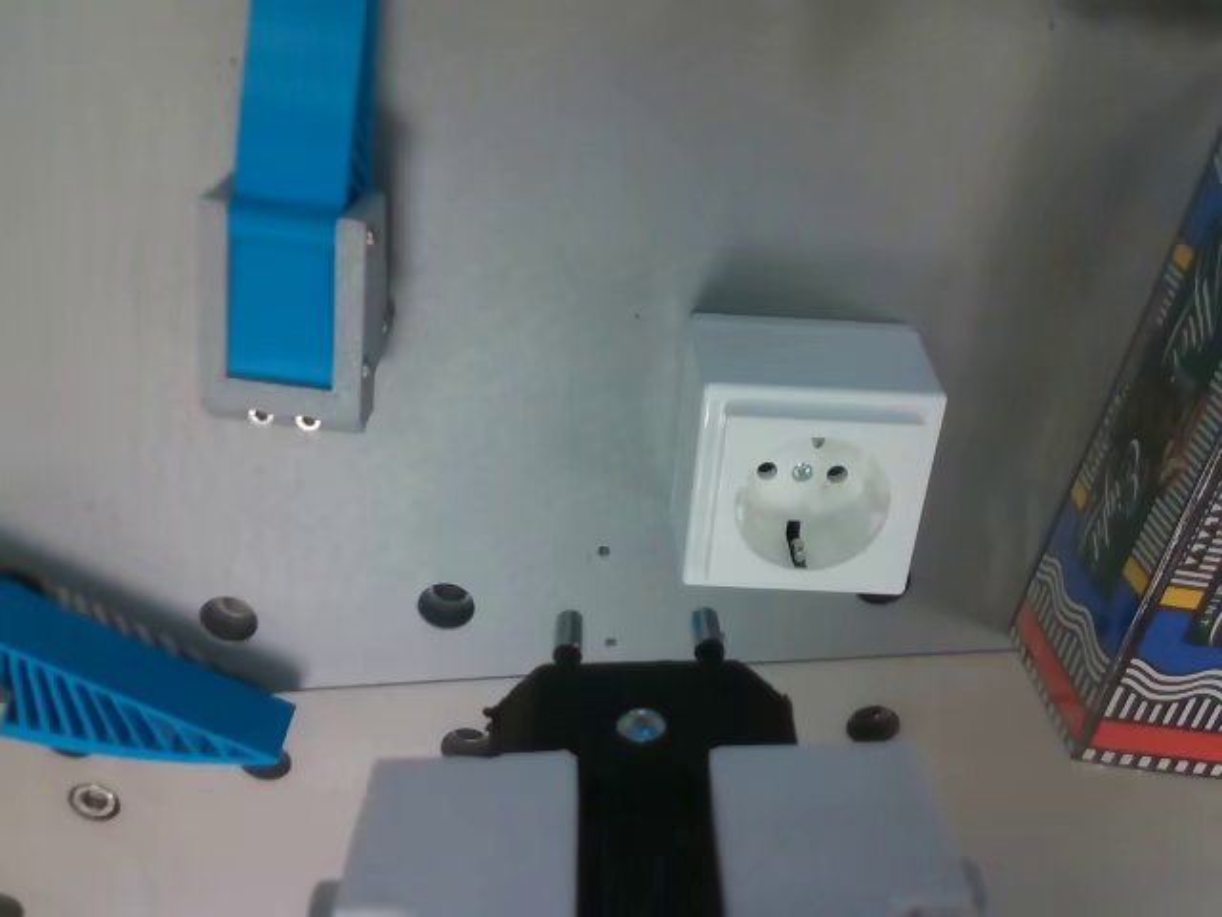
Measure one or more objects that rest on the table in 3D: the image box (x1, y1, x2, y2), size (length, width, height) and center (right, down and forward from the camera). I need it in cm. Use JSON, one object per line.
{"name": "white power socket", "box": [672, 315, 945, 594], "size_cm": [6.3, 6.0, 5.2], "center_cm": [5.0, -0.3, 31.7]}

